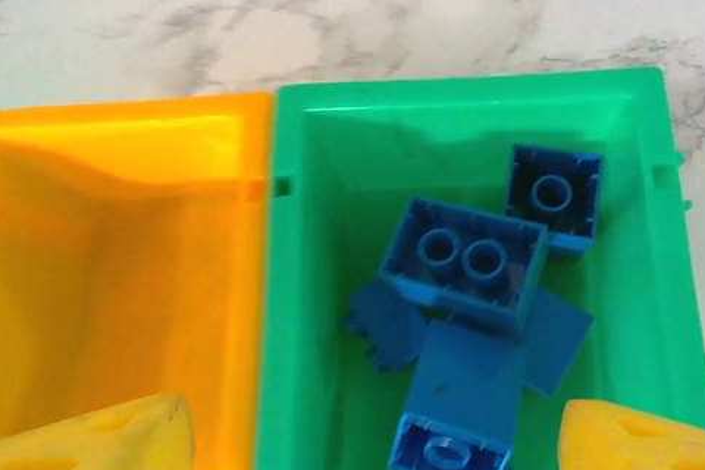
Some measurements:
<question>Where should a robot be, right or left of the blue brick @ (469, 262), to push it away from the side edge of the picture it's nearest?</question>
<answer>right</answer>
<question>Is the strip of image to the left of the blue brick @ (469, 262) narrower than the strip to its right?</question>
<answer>no</answer>
